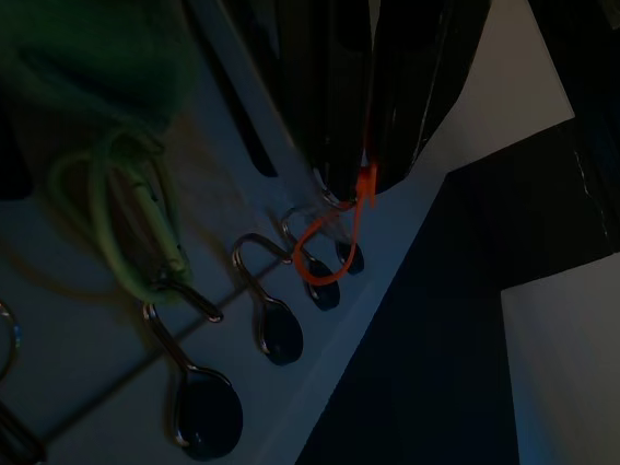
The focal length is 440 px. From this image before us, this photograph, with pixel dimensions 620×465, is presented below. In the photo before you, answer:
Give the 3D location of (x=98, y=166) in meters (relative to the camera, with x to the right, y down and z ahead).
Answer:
(-0.041, -0.013, 0.085)

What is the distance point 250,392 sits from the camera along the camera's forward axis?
0.132 metres

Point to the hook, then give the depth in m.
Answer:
[325,293], 0.187 m

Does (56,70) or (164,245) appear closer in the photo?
(56,70)

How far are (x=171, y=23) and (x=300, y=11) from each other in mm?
47

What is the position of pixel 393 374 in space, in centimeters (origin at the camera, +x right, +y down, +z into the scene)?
(4.4, 7.6, 22.7)

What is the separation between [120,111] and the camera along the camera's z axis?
9.1 cm

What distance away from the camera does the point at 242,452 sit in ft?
0.397

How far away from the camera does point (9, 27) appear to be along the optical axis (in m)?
0.071

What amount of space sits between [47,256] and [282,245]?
0.314 feet

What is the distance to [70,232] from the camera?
99 millimetres

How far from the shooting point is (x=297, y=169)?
9.1 cm

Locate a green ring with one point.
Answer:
[136,218]

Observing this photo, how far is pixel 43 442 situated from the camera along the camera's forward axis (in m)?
0.080

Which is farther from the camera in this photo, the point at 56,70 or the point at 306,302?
the point at 306,302

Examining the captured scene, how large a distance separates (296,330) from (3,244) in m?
0.095

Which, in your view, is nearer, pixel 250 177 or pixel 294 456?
pixel 294 456

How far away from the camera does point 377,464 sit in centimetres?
18.1
